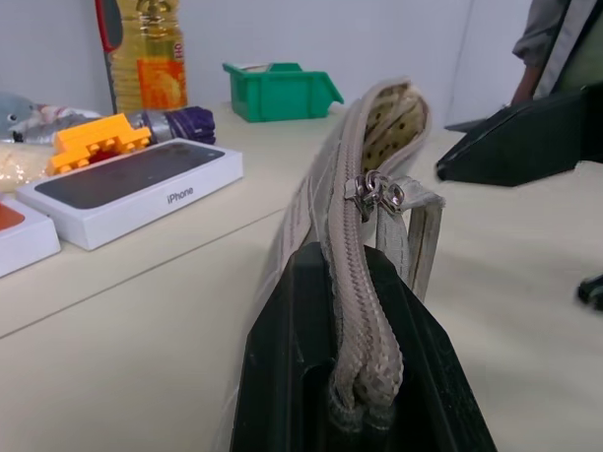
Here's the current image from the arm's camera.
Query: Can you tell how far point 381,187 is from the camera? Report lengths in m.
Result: 0.088 m
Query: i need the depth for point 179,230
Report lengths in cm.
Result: 29.7 cm
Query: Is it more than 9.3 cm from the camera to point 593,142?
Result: yes
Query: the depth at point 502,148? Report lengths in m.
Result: 0.132 m
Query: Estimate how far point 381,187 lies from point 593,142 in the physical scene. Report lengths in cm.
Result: 9.8 cm
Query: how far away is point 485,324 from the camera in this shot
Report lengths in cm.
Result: 21.3 cm
